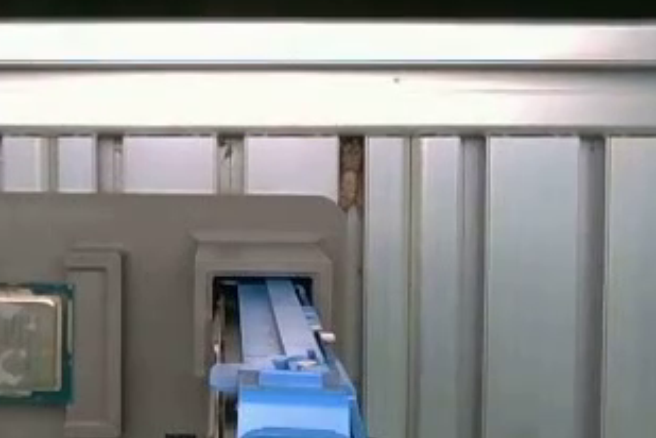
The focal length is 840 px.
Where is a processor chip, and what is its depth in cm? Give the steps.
Location: (13, 354)
Opposite edges: (13, 285), (13, 400)
Size in the image = 400 - 285 = 115 px
Actual size ~ 3.6 cm
Distance = focal length * actual size / size in the image = 840 * 3.6 / 115 = 26.3 cm
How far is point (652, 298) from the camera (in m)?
0.279
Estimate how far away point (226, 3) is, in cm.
110.6
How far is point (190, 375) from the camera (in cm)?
27.2
